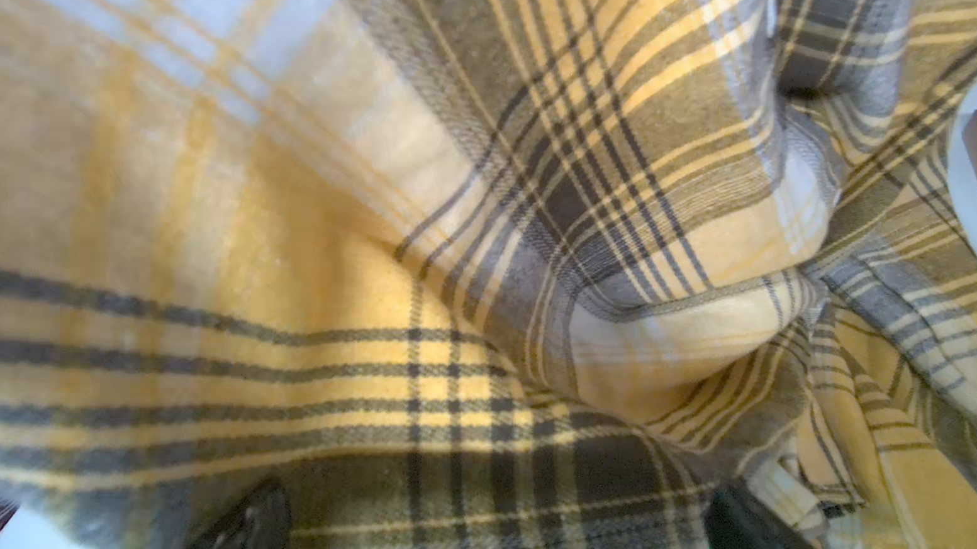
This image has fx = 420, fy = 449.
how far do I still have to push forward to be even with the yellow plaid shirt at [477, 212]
That'd be 7.0 centimeters.
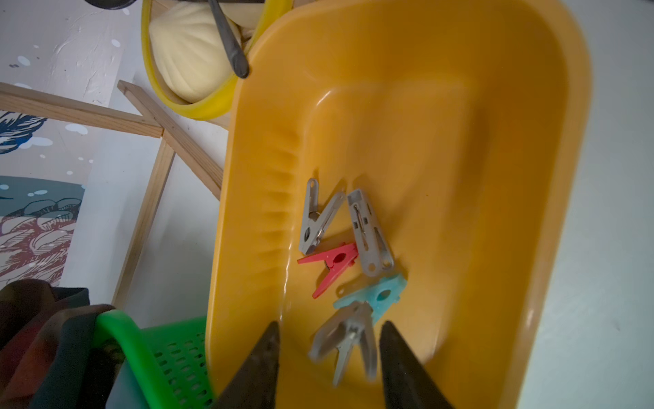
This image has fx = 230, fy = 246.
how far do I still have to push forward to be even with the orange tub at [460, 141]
That'd be 7.9 centimeters.
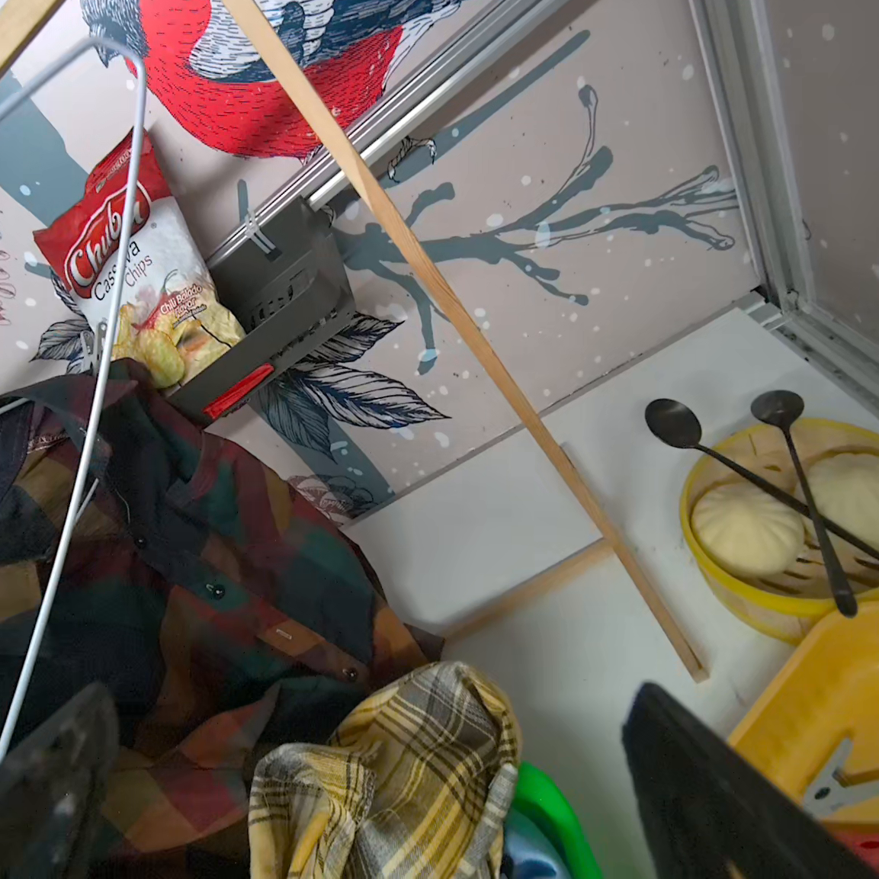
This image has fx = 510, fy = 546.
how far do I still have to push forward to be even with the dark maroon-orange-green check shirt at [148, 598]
That'd be 27.4 centimeters.
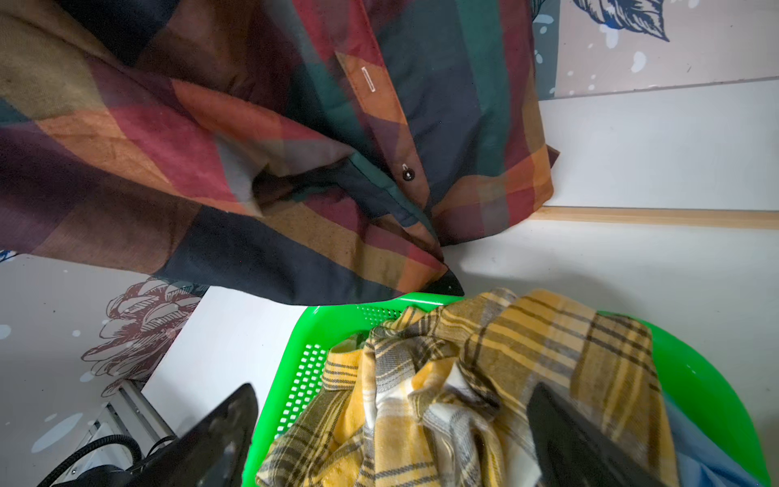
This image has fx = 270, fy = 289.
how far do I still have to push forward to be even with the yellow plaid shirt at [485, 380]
That'd be 7.0 centimeters.
